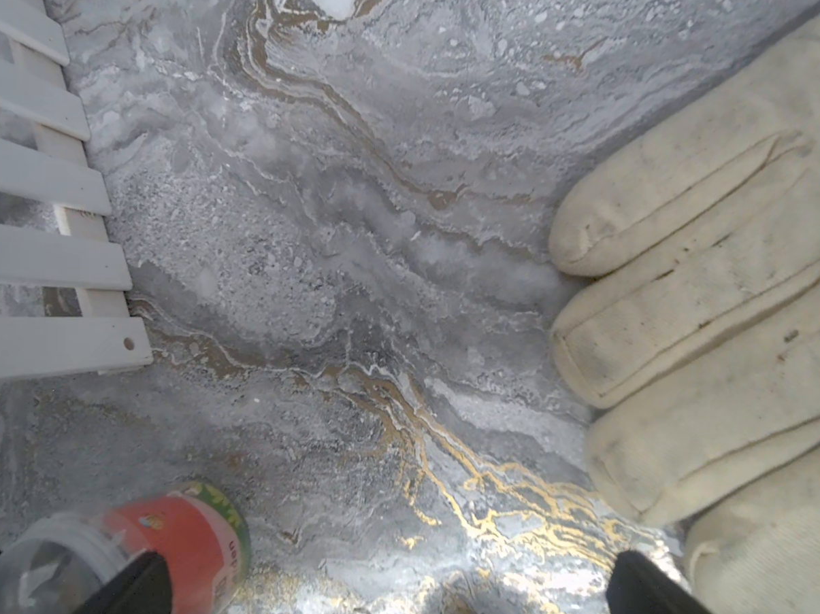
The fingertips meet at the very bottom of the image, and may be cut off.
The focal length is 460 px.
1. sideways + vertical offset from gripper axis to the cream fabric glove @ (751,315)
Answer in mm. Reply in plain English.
The sideways and vertical offset from the gripper's axis to the cream fabric glove @ (751,315) is 108 millimeters right and 27 millimeters up.
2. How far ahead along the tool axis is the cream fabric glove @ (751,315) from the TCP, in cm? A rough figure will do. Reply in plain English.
The forward offset of the cream fabric glove @ (751,315) from the gripper's fingertips along the approach axis is 6 centimeters.
